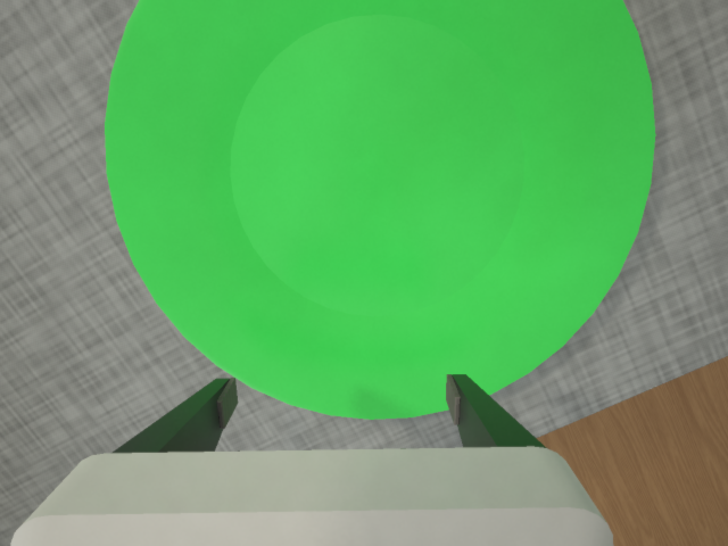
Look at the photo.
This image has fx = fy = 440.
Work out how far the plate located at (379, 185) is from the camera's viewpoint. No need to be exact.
around 20 cm
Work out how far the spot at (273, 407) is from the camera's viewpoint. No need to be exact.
around 23 cm
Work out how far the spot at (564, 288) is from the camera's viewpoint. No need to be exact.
around 20 cm
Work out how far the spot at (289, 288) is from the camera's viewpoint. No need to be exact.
around 21 cm
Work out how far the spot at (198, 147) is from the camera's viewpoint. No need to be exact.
around 19 cm
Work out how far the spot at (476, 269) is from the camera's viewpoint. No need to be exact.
around 21 cm
